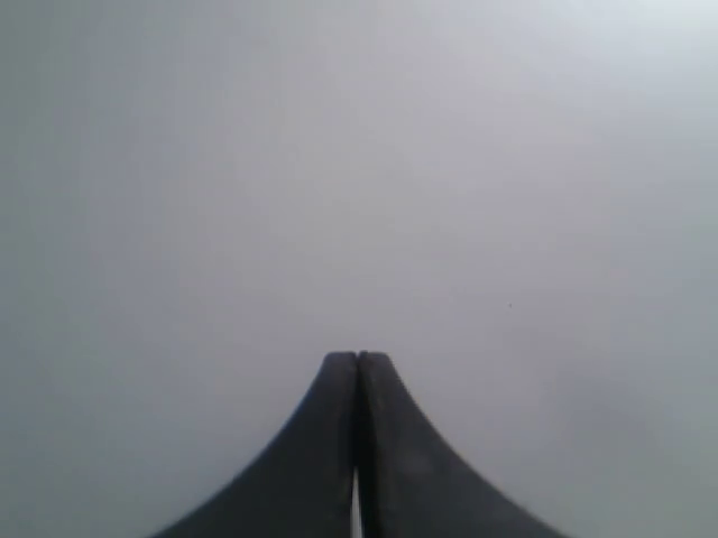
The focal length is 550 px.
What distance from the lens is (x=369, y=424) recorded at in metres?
0.09

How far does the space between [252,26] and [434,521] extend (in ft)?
0.90

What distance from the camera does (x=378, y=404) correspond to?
9.2cm

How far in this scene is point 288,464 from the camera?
74 millimetres

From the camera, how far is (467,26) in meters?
0.30

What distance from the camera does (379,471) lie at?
75mm

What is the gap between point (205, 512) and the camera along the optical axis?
6.3 centimetres

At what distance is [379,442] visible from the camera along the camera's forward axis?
0.267 feet

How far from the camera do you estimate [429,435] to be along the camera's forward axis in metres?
0.08

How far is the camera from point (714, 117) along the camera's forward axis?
0.930 feet

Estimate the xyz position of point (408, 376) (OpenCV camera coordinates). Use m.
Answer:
(0.022, 0.055, 0.230)

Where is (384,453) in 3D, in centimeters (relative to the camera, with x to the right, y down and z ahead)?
(0.4, 3.0, 7.8)

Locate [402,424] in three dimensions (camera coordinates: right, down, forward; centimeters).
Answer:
(0.7, 2.8, 8.6)
